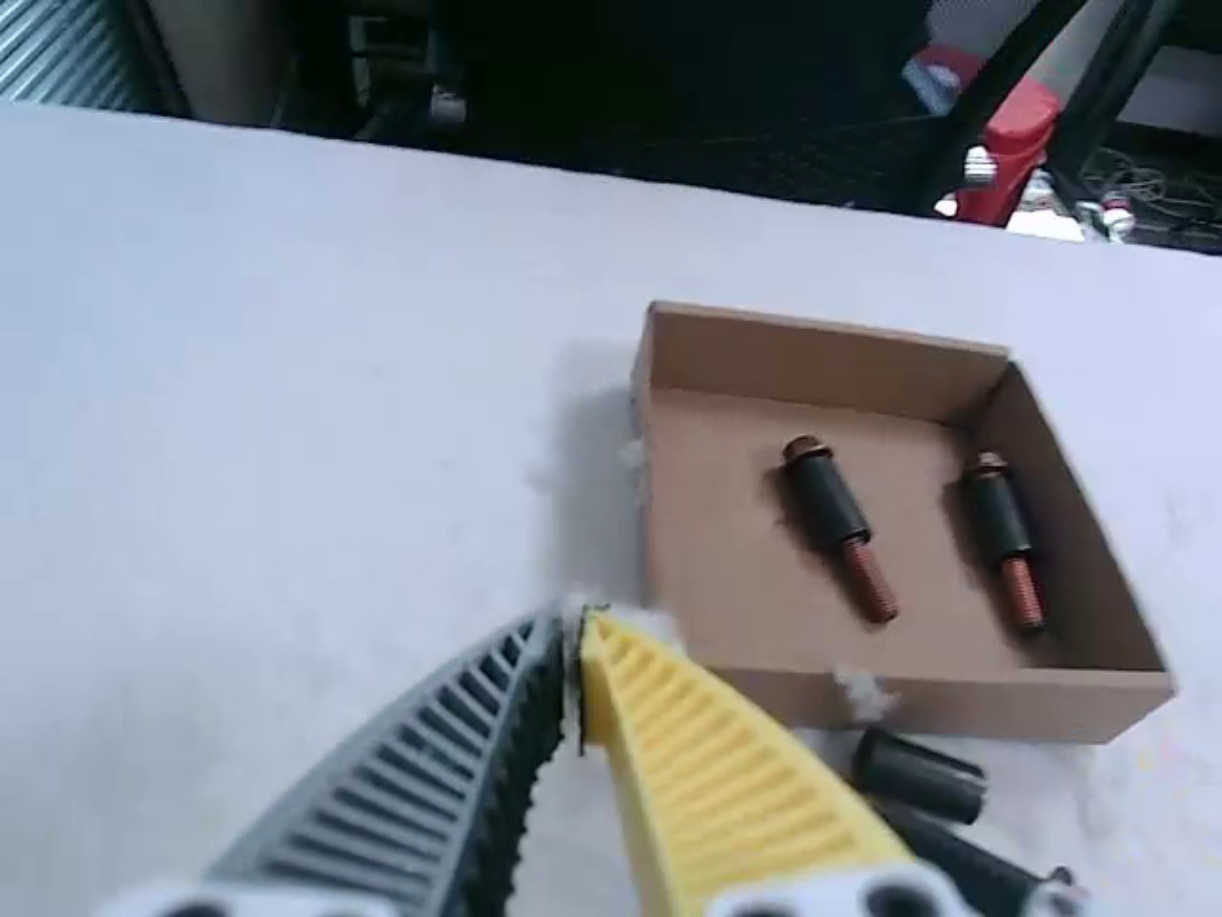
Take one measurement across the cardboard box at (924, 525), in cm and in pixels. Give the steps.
Physical span ≈ 15.7 cm
Edges: (647, 509), (1105, 536)
Apparent span = √((1105 - 647)² + (536 - 509)²) = 459 px
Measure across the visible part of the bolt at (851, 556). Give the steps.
Physical span ≈ 7.5 cm
Edges: (795, 440), (882, 621)
Apparent span = √((882 - 795)² + (621 - 440)²) = 201 px
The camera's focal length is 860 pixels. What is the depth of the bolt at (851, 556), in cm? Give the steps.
Depth = focal length · physical span / apparent span = 860 · 7.5 / 201 = 32.1 cm
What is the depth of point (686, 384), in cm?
36.1
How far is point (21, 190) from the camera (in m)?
0.387
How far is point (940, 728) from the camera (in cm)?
26.1
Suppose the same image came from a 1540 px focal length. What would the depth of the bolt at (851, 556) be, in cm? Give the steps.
Depth = focal length · physical span / apparent span = 1540 · 7.5 / 201 = 57.5 cm
